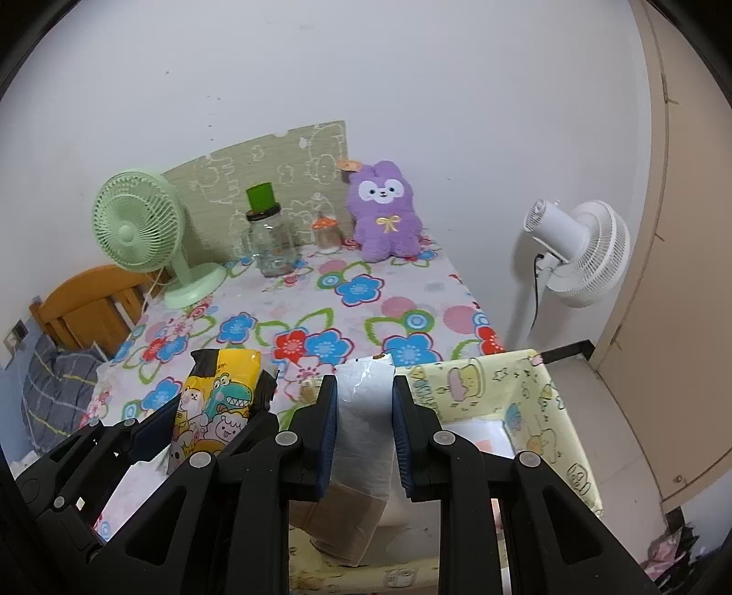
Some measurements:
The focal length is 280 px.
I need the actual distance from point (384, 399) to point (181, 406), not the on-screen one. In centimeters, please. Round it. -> 10 cm
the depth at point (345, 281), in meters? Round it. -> 0.50 m
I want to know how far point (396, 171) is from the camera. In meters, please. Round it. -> 0.54 m
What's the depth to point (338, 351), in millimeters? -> 372 mm
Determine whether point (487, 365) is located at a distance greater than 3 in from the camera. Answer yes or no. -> yes
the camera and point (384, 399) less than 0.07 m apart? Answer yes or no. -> no
